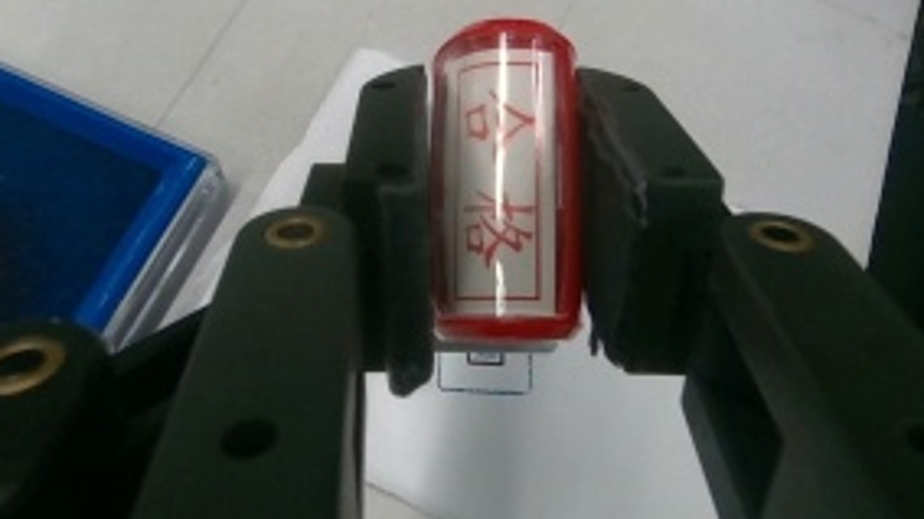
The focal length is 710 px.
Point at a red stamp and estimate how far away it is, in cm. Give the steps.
Position in the image: (504, 197)
Endpoints: (504, 21), (504, 347)
Span in pixels = 347 − 21 = 326 px
Physical span ≈ 4.8 cm
Distance = focal length × physical span ÷ span in pixels = 710 × 4.8 ÷ 326 = 10.5 cm
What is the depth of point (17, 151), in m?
0.179
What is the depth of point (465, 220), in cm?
10.2
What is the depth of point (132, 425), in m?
0.069
